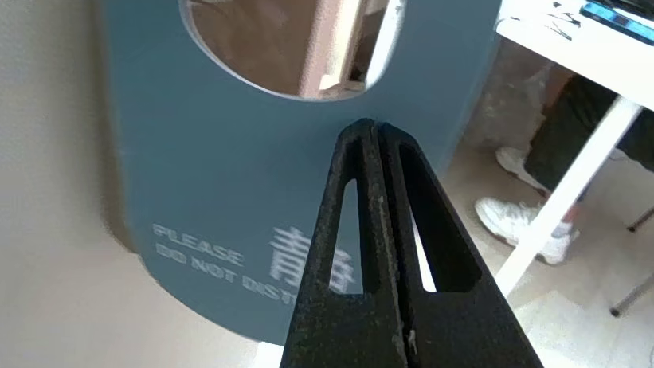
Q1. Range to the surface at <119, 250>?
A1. 23.4 centimetres

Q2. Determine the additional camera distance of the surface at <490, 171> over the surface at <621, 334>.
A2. 39.6 centimetres

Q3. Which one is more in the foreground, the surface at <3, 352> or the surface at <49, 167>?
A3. the surface at <49, 167>

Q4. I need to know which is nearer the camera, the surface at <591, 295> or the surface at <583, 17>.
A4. the surface at <583, 17>

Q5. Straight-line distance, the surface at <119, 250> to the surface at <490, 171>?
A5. 161.1 centimetres

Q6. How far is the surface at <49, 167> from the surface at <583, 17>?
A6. 94.2 centimetres

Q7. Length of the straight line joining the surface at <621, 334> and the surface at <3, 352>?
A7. 143.7 centimetres

